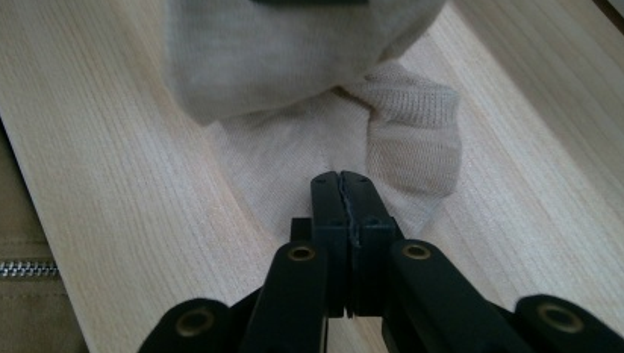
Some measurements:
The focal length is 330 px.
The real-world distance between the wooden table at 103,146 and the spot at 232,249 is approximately 6.4 centimeters.
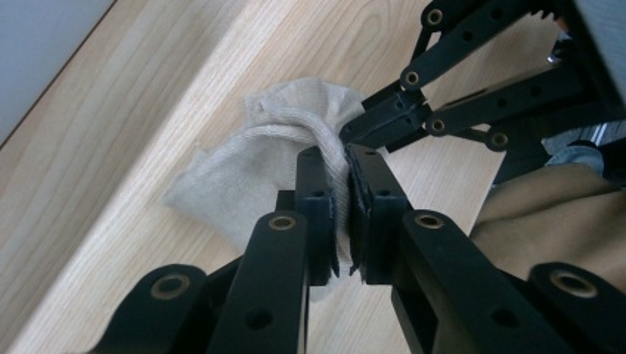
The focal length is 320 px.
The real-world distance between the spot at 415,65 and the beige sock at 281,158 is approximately 6.5 centimeters.
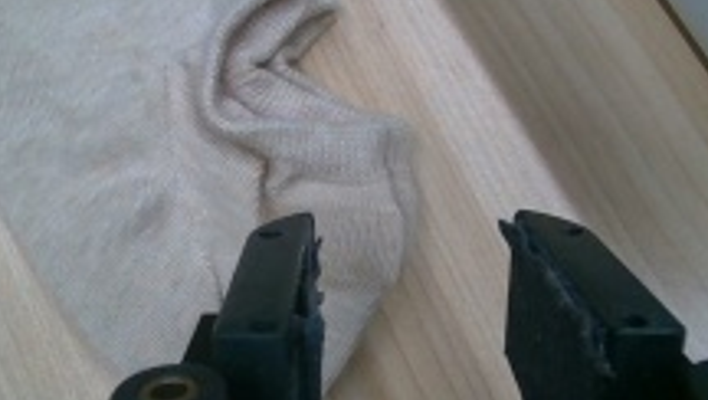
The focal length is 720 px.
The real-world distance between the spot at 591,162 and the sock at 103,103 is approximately 11.3 centimeters.
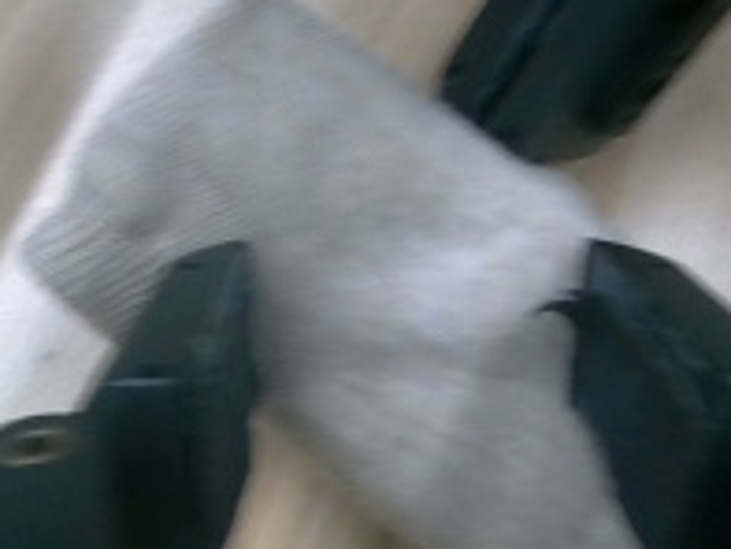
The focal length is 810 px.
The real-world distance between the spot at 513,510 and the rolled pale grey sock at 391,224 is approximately 3.9 centimeters.
